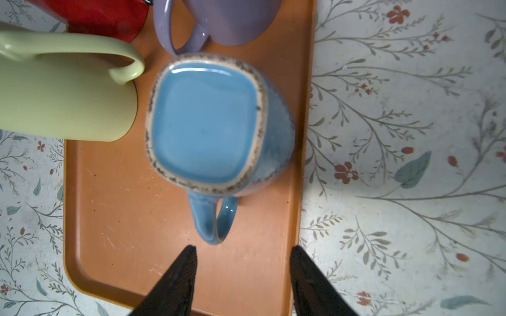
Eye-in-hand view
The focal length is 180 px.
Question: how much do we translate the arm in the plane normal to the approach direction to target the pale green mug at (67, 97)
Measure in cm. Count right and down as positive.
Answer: -13.3, -6.3

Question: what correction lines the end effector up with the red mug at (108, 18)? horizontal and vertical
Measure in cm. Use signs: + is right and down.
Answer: -12.5, -12.0

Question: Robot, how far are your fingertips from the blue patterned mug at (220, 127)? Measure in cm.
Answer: 6.6

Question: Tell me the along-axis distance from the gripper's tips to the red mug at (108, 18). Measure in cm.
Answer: 14.2

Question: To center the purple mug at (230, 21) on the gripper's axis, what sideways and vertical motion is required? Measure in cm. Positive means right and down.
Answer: -0.8, -11.2

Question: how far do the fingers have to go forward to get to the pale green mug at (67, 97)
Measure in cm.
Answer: 7.9

